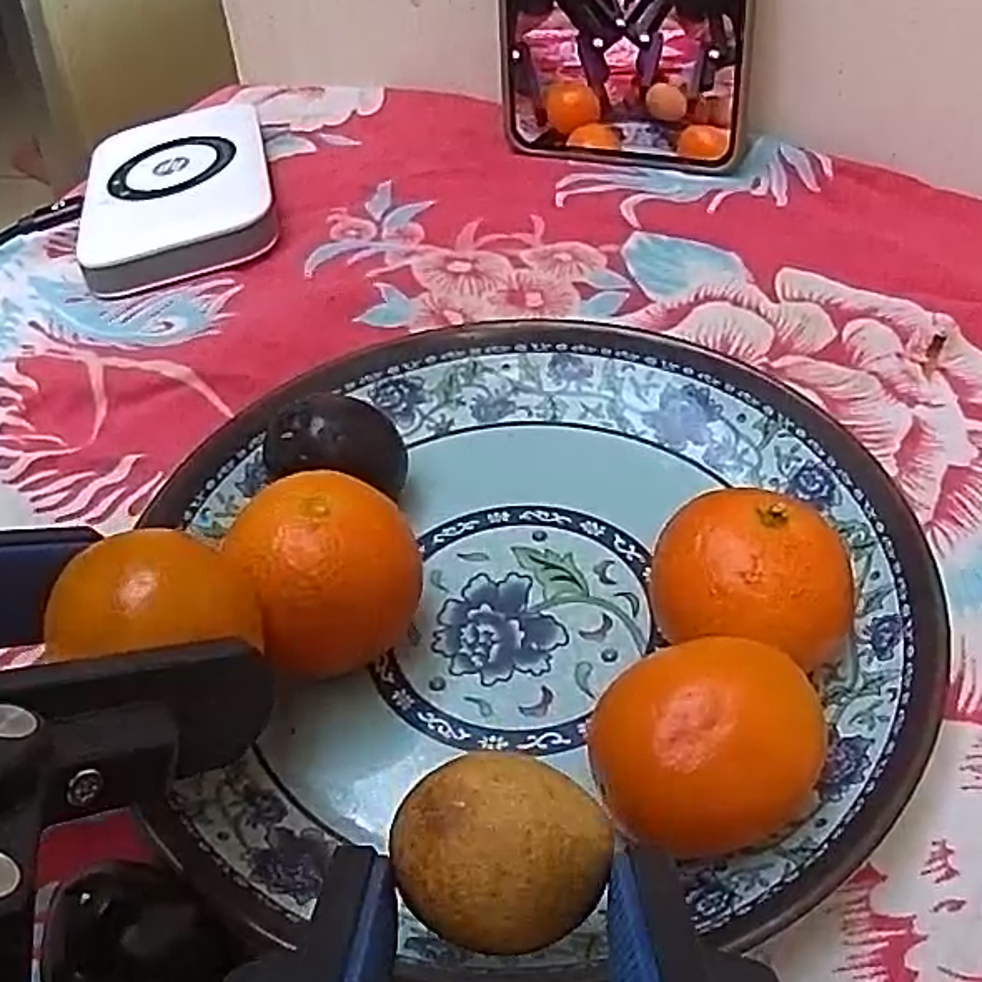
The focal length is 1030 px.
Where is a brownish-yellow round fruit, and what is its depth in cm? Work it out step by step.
Position in the image: (500, 853)
Endpoints: (417, 782), (580, 924)
Span in pixels = sqrt((580 - 417)**2 + (924 - 782)**2) = 216 px
Real span ~ 2.5 cm
Depth = focal length * real span / span in pixels = 1030 * 2.5 / 216 = 11.9 cm
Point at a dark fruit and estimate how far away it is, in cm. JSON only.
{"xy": [130, 952], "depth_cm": 13.0}
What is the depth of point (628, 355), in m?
0.218
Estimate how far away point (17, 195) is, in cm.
149.4
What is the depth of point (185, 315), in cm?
26.1
